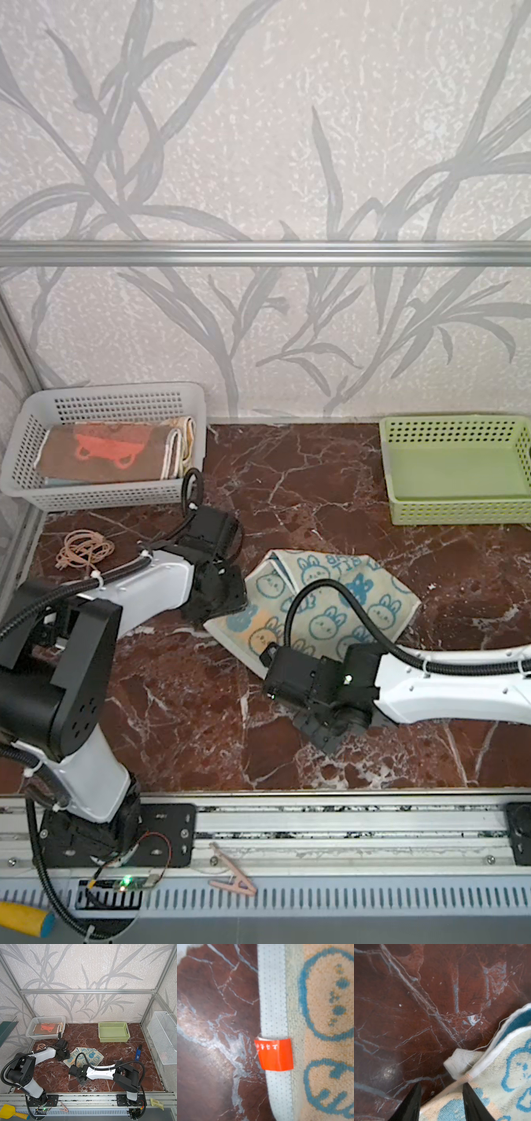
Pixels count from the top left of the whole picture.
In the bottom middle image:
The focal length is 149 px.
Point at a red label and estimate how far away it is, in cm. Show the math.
Position in the image: (275, 1055)
Edges: (258, 1055), (292, 1052)
Apparent size = √((292 − 258)² + (1055 − 1052)²) = 34 px
Physical size ≈ 2.0 cm
Depth = focal length × physical size ÷ apparent size = 149 × 2.0 ÷ 34 = 8.8 cm
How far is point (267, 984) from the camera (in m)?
0.083
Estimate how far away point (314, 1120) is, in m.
0.103
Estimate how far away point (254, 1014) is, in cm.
9.1
